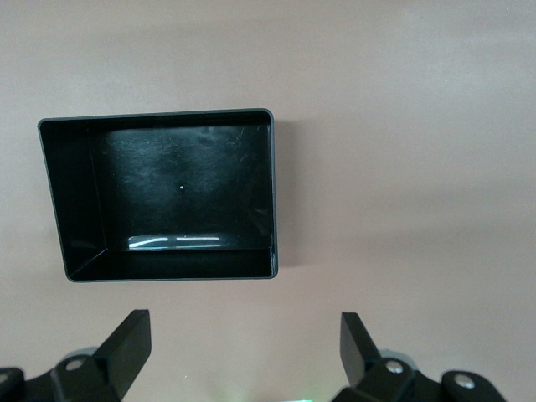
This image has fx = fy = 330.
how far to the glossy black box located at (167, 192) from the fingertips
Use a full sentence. The glossy black box is located 39.8 centimeters from the end effector's fingertips.
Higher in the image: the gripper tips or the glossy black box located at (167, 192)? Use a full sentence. In the image, the glossy black box located at (167, 192) appears higher than the gripper tips.
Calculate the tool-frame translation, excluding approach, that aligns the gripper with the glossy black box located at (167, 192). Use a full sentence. To line the gripper up with the glossy black box located at (167, 192) in its own frame, it should move 15.2 centimeters left and 3.4 centimeters up.
